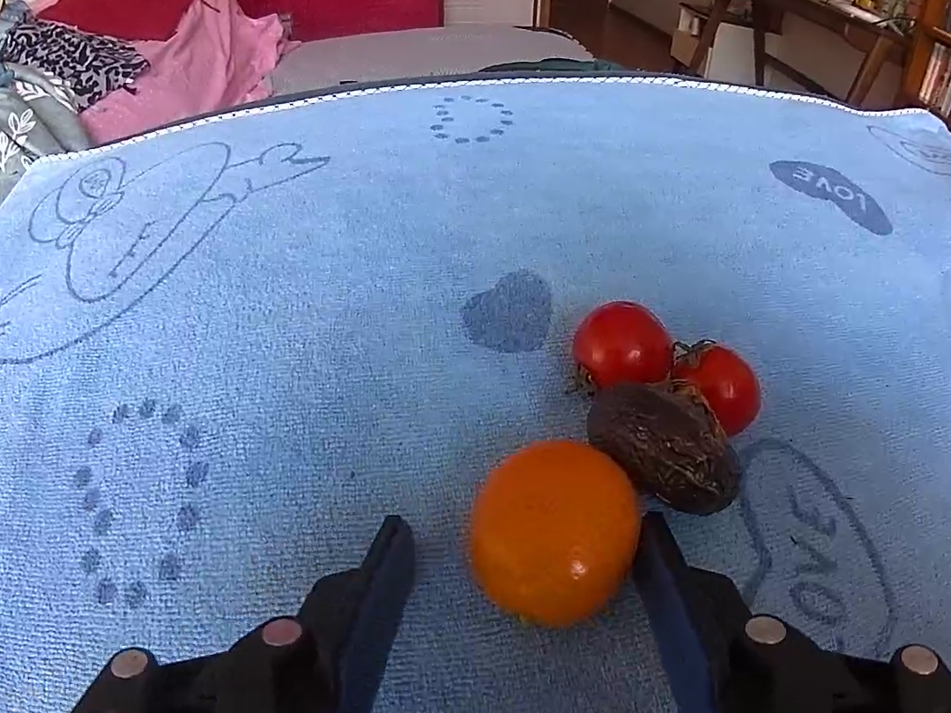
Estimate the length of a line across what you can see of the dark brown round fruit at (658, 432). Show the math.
Physical size ≈ 4.0 cm
Opposite edges: (609, 388), (733, 500)
Size in pixels = √((733 - 609)² + (500 - 388)²) = 167 px
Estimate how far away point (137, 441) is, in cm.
13.3
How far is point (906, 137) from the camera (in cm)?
35.6
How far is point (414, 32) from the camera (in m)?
1.716
